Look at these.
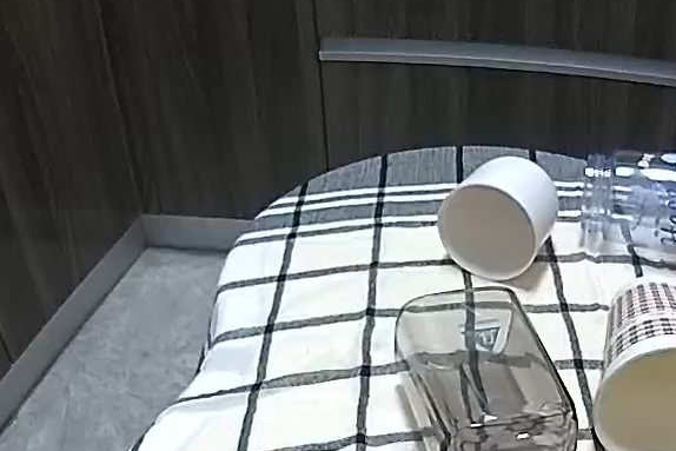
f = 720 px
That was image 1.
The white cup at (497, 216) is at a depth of 0.445 meters.
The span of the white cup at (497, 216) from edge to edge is 0.065 meters.
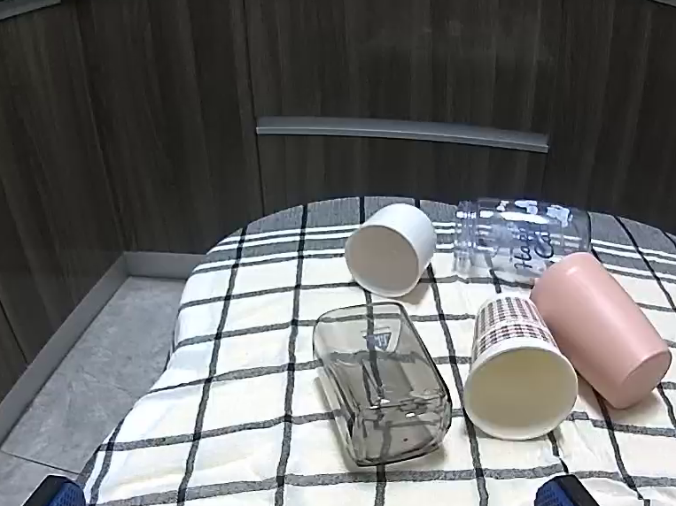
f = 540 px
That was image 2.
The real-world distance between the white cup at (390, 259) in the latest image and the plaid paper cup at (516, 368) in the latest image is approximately 0.169 meters.
